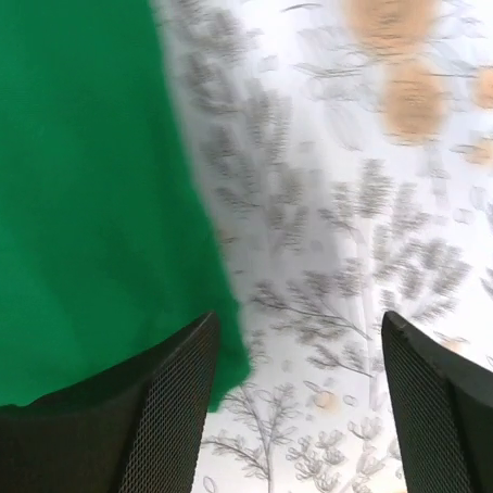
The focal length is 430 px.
left or right for the green cloth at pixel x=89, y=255
left

What forward advance puts the fingertips level with the green cloth?
0.021 m

